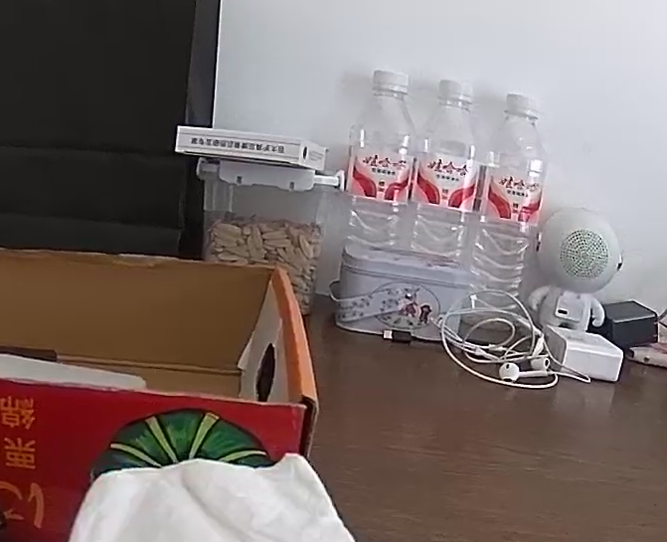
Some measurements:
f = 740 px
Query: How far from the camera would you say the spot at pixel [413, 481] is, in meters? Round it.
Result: about 0.35 m
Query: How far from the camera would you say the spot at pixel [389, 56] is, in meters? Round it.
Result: about 0.71 m
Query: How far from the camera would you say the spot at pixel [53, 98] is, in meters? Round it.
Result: about 0.61 m
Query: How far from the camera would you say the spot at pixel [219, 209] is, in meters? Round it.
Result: about 0.62 m
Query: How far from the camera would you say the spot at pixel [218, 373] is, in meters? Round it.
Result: about 0.45 m
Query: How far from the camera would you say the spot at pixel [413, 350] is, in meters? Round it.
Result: about 0.58 m
